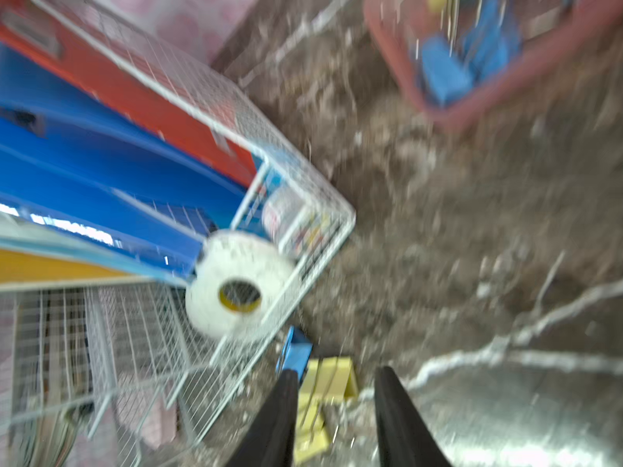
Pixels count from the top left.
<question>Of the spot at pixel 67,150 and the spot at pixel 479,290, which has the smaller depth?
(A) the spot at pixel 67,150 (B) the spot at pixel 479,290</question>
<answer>(B) the spot at pixel 479,290</answer>
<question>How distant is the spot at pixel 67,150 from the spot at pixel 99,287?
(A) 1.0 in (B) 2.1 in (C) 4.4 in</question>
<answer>(C) 4.4 in</answer>
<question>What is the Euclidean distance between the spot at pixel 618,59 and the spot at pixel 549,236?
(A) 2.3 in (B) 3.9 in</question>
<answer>(B) 3.9 in</answer>
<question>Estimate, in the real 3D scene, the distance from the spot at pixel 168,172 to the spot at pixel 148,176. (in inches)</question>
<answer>0.6 in</answer>
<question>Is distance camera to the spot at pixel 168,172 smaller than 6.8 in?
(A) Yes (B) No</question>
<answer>(B) No</answer>
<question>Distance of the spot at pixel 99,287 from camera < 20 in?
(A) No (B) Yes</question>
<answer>(B) Yes</answer>
